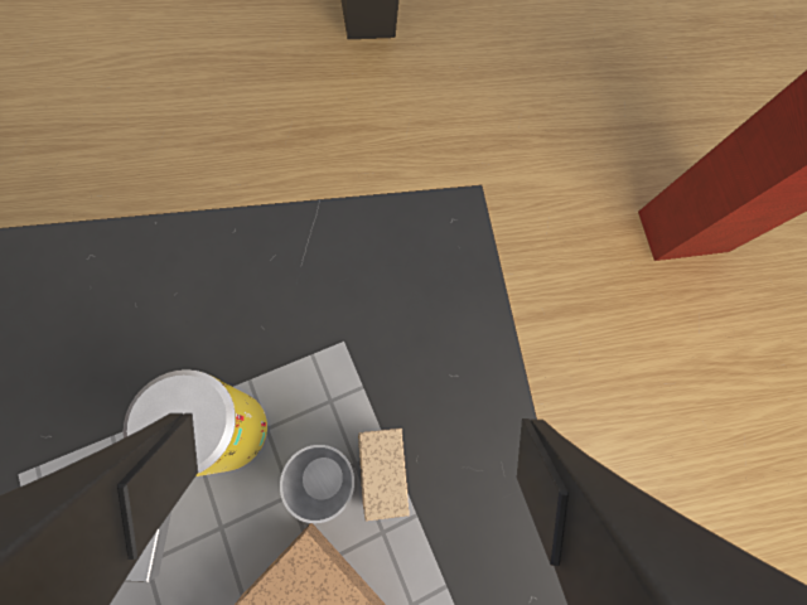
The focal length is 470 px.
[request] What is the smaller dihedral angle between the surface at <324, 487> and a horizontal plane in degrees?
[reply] around 0 degrees
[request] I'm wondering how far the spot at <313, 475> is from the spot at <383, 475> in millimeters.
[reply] around 109 mm
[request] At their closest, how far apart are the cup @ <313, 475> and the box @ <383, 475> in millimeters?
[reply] around 5 mm
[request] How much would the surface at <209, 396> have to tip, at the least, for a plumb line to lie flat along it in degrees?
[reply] around 90 degrees
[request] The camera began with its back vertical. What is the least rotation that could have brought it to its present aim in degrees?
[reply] around 72 degrees
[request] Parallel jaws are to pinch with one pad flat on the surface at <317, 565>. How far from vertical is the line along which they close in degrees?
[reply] around 0 degrees
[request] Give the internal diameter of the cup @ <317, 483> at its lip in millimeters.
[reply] around 50 mm
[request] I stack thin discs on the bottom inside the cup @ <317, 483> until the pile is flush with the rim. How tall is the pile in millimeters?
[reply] around 57 mm
